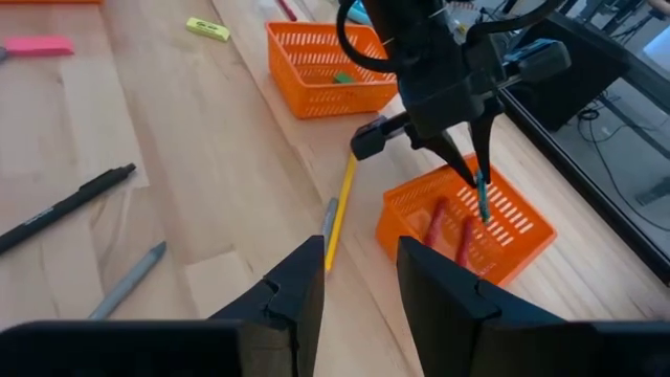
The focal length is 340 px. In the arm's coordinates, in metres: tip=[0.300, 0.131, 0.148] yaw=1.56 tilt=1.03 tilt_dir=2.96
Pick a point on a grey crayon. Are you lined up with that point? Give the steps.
Grey crayon: at (150, 260)
Where the gripper would land if lowered vertically: (280, 354)
Gap right in the image ≈ -0.102 m
Gap up in the image ≈ 0.055 m
Image right, in the arm's axes = (cos(yaw), sin(yaw)) = (cos(1.56), sin(1.56)) = (0.011, 1.000)
Image up, in the arm's axes = (-sin(yaw), cos(yaw)) = (-1.000, 0.011)
Move = gap right * image right + gap up * image up = -0.102 * (0.011, 1.000) + 0.055 * (-1.000, 0.011) = (-0.056, -0.101) m
Target = tip + move = (0.300, 0.131) + (-0.056, -0.101) = (0.244, 0.030) m
Length of the move = sqrt((-0.056)^2 + (-0.101)^2) = 0.115 m
Lined up (within 0.02 m)? 0.115 >= 0.02, so no
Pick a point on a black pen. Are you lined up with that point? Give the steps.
Black pen: at (112, 177)
Where the gripper would land if lowered vertically: (280, 354)
Gap right in the image ≈ -0.148 m
Gap up in the image ≈ 0.118 m
Image right, in the arm's axes = (cos(yaw), sin(yaw)) = (cos(1.56), sin(1.56)) = (0.011, 1.000)
Image up, in the arm's axes = (-sin(yaw), cos(yaw)) = (-1.000, 0.011)
Move = gap right * image right + gap up * image up = -0.148 * (0.011, 1.000) + 0.118 * (-1.000, 0.011) = (-0.120, -0.147) m
Target = tip + move = (0.300, 0.131) + (-0.120, -0.147) = (0.180, -0.016) m
Length of the move = sqrt((-0.120)^2 + (-0.147)^2) = 0.190 m
Lined up (within 0.02 m)? 0.190 >= 0.02, so no
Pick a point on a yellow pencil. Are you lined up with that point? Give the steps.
Yellow pencil: at (350, 172)
Where the gripper would land if lowered vertically: (280, 354)
Gap right in the image ≈ 0.055 m
Gap up in the image ≈ 0.181 m
Image right, in the arm's axes = (cos(yaw), sin(yaw)) = (cos(1.56), sin(1.56)) = (0.011, 1.000)
Image up, in the arm's axes = (-sin(yaw), cos(yaw)) = (-1.000, 0.011)
Move = gap right * image right + gap up * image up = 0.055 * (0.011, 1.000) + 0.181 * (-1.000, 0.011) = (-0.180, 0.057) m
Target = tip + move = (0.300, 0.131) + (-0.180, 0.057) = (0.120, 0.188) m
Length of the move = sqrt((-0.180)^2 + 0.057^2) = 0.189 m
Lined up (within 0.02 m)? 0.189 >= 0.02, so no
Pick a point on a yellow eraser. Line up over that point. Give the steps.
Yellow eraser: at (199, 26)
Where the gripper would land if lowered vertically: (280, 354)
Gap right in the image ≈ -0.139 m
Gap up in the image ≈ 0.361 m
Image right, in the arm's axes = (cos(yaw), sin(yaw)) = (cos(1.56), sin(1.56)) = (0.011, 1.000)
Image up, in the arm's axes = (-sin(yaw), cos(yaw)) = (-1.000, 0.011)
Move = gap right * image right + gap up * image up = -0.139 * (0.011, 1.000) + 0.361 * (-1.000, 0.011) = (-0.363, -0.135) m
Target = tip + move = (0.300, 0.131) + (-0.363, -0.135) = (-0.063, -0.004) m
Length of the move = sqrt((-0.363)^2 + (-0.135)^2) = 0.387 m
Lined up before the move (within 0.02 m)? 0.387 >= 0.02, so no
